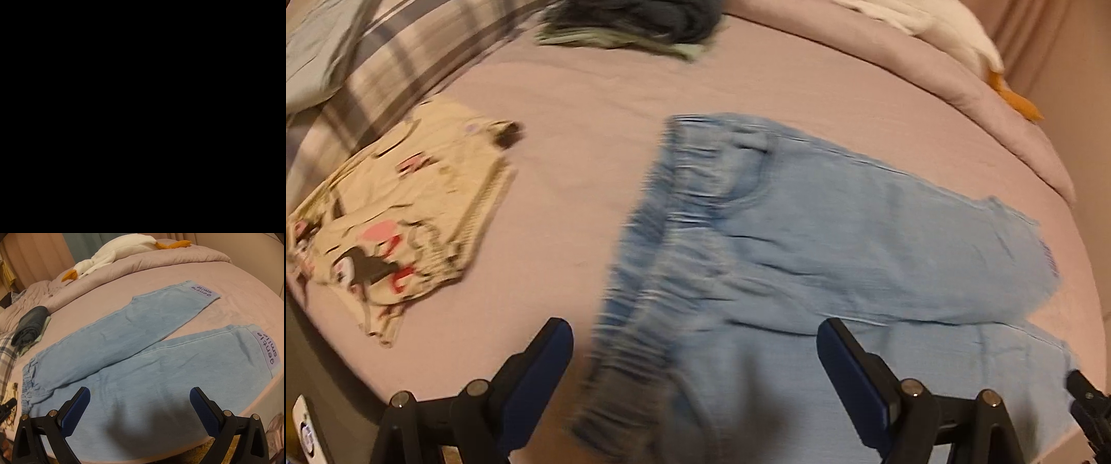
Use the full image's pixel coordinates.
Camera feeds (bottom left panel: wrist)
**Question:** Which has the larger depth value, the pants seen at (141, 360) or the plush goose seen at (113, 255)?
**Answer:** The plush goose.

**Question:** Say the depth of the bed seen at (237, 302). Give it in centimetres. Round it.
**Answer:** Approximately 26 centimetres.

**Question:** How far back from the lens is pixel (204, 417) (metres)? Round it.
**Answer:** Close to 0.07 metres.

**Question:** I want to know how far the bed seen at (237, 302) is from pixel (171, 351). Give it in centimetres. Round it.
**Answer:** 28 centimetres

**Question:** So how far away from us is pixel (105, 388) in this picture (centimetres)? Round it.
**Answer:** The camera is 20 centimetres from pixel (105, 388).

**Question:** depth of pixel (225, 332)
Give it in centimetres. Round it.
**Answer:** Roughly 21 centimetres from the viewpoint.

